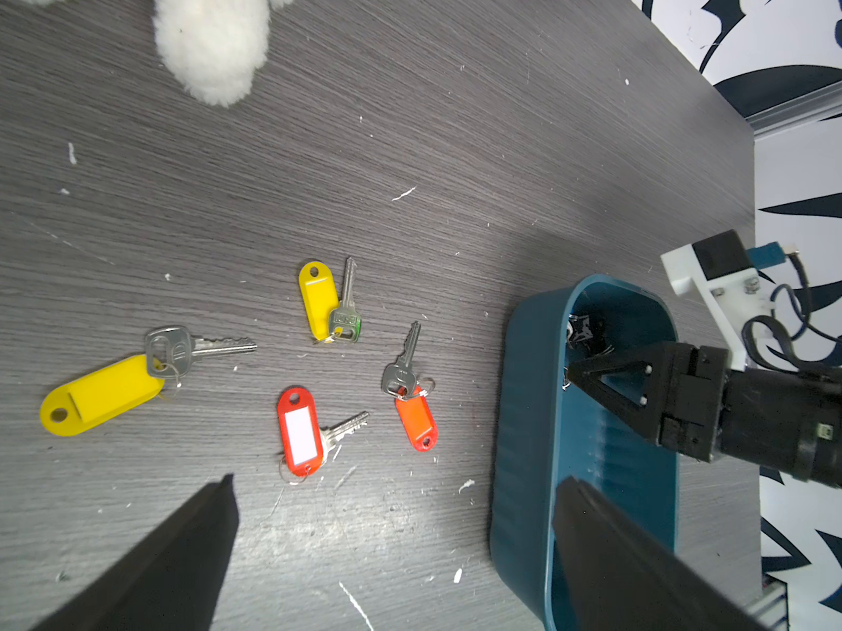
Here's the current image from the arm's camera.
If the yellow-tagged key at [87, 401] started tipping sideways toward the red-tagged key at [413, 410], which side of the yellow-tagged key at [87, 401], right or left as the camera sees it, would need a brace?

right

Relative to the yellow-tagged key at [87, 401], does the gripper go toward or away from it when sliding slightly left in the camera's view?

toward

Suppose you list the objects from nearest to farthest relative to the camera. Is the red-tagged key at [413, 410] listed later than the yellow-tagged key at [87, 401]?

yes

